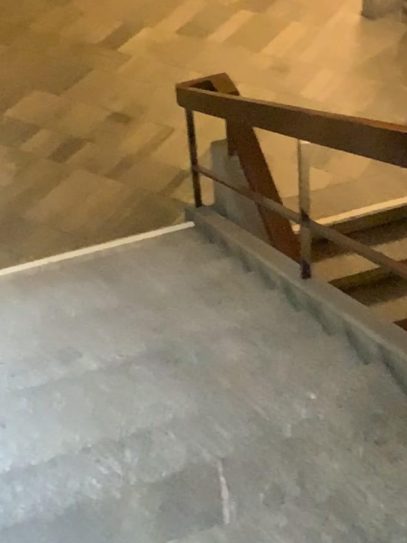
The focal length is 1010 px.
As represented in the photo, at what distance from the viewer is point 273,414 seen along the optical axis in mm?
3370

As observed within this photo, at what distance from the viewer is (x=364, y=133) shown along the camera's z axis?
9.69 ft

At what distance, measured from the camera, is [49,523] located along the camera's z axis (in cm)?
293

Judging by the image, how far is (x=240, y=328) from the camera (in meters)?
4.25

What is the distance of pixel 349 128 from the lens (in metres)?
3.03

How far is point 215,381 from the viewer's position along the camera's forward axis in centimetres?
375

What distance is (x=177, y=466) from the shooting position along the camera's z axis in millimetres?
3125
